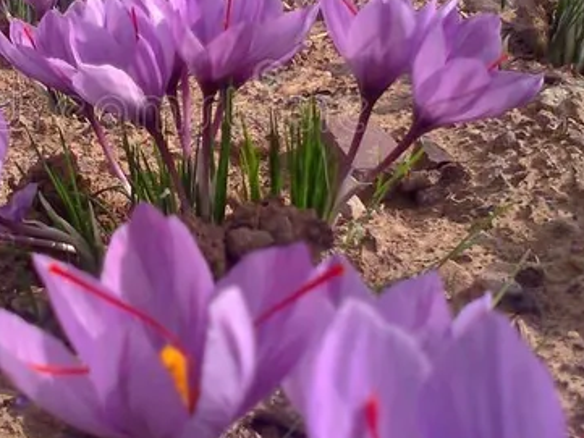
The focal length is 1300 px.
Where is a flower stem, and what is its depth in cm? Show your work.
Pixel: (172, 170)
Edges: (154, 128), (188, 214)
Size in the image = sqrt((188 - 154)^2 + (214 - 128)^2) = 92 px
Actual size: about 2.6 cm
Depth = focal length * actual size / size in the image = 1300 * 2.6 / 92 = 36.7 cm
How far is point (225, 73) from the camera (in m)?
0.341
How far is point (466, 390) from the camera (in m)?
0.182
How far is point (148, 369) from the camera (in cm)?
20.0
